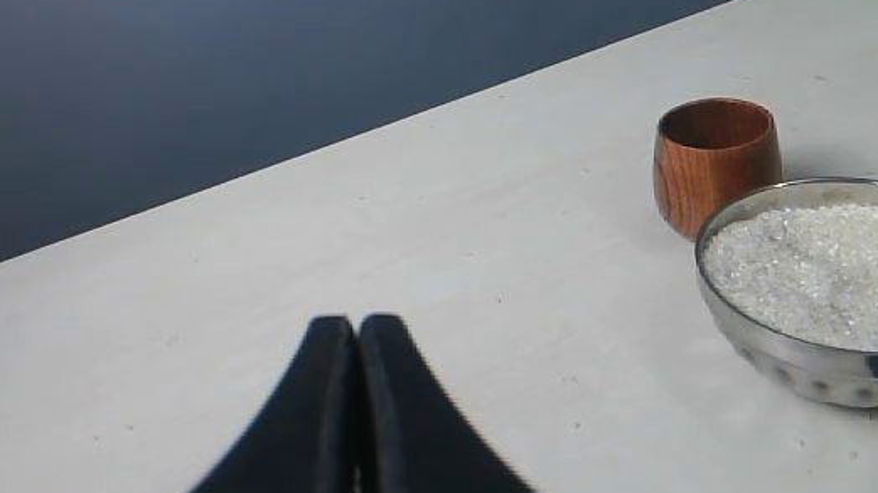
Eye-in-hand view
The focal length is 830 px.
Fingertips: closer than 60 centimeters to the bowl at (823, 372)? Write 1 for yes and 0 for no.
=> 1
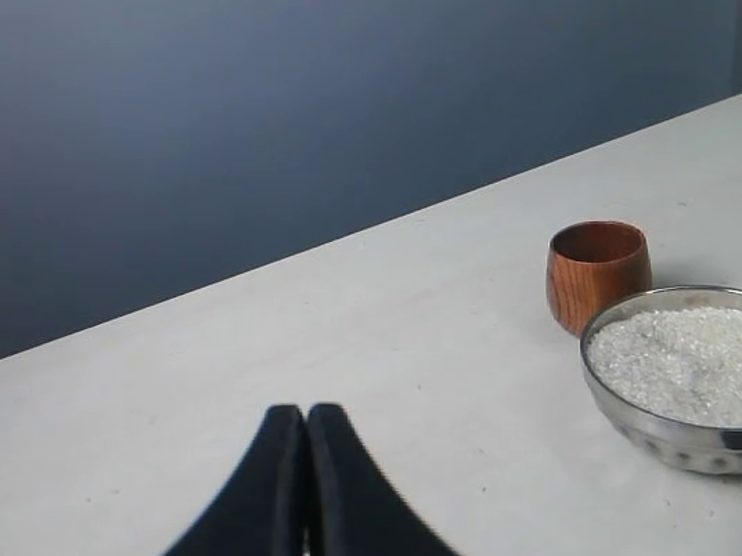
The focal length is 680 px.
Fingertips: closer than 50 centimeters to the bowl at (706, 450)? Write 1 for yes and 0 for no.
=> 1
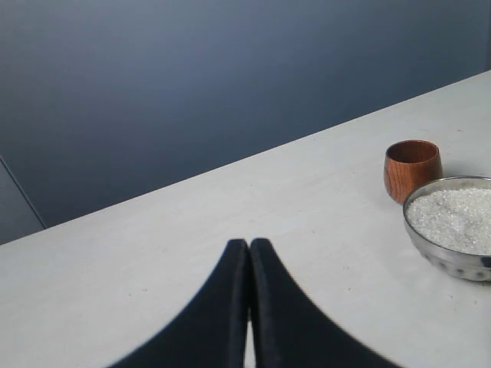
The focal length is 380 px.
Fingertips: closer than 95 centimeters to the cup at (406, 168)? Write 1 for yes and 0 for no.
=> 1
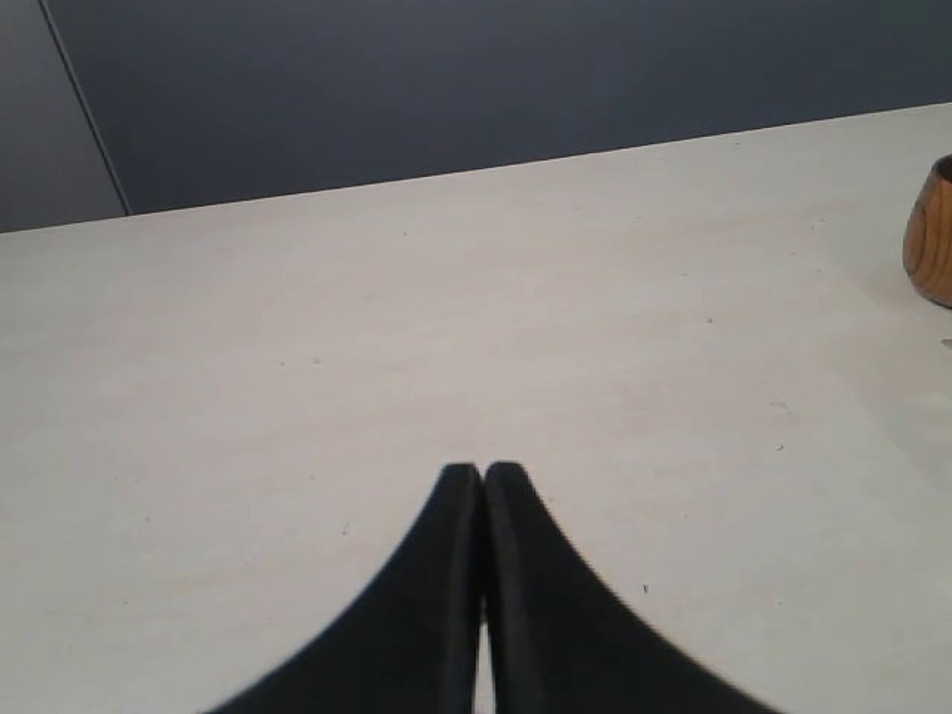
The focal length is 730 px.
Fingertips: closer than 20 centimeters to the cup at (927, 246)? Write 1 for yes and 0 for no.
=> 0
